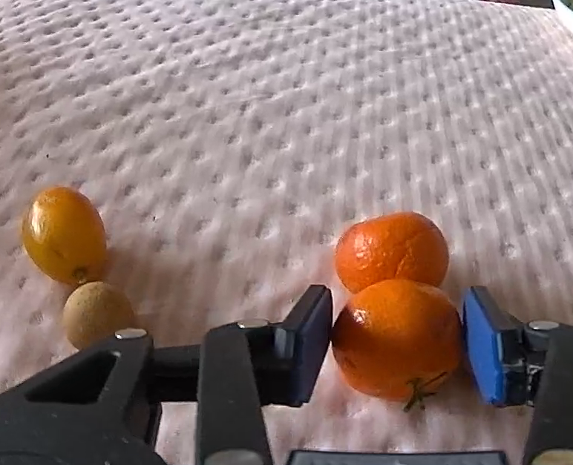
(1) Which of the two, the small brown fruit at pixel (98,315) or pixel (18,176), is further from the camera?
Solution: pixel (18,176)
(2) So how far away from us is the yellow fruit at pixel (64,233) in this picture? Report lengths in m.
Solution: 0.188 meters
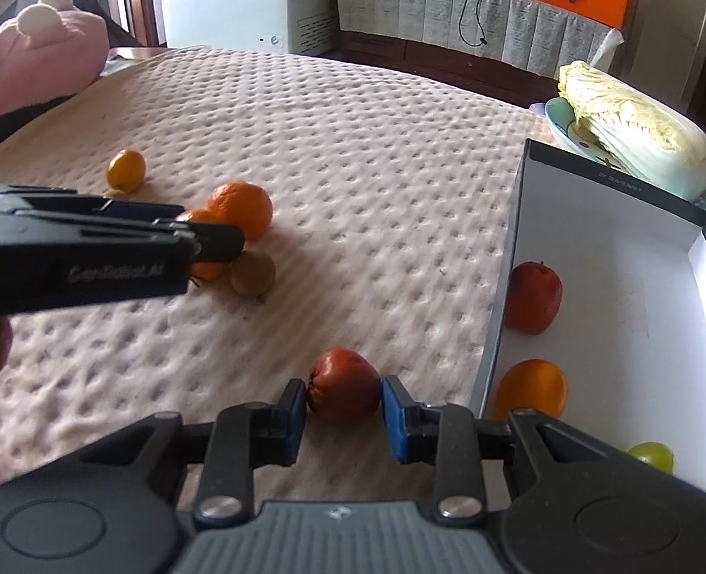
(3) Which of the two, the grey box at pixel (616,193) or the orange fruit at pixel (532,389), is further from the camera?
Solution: the grey box
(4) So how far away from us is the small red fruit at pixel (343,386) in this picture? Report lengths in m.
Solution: 0.134 meters
